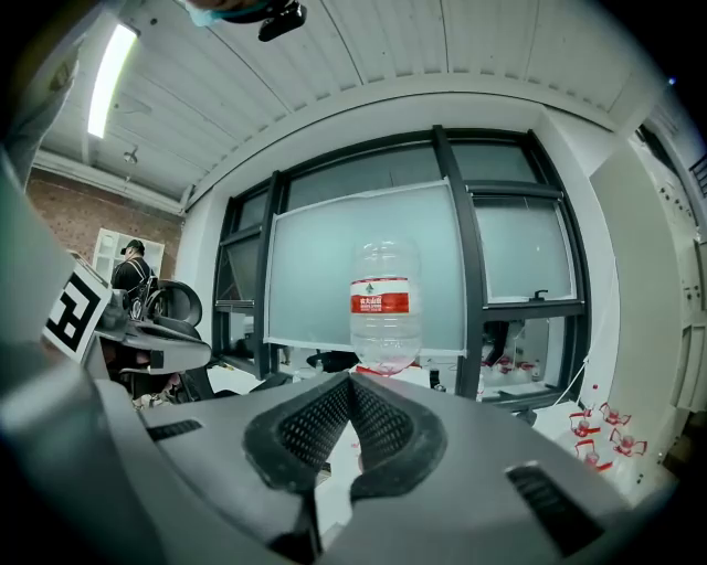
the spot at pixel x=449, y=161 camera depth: 0.886 m.
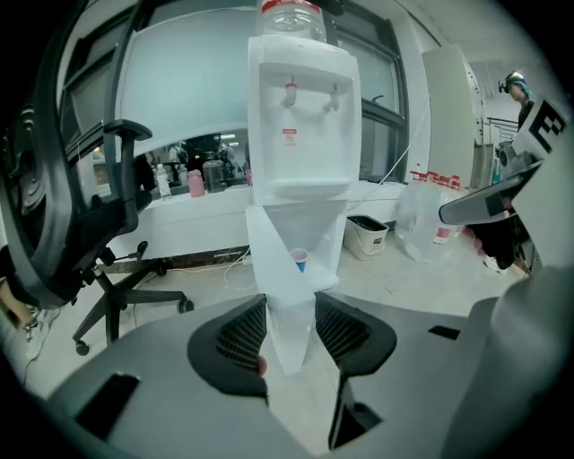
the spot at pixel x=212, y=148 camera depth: 0.752 m.
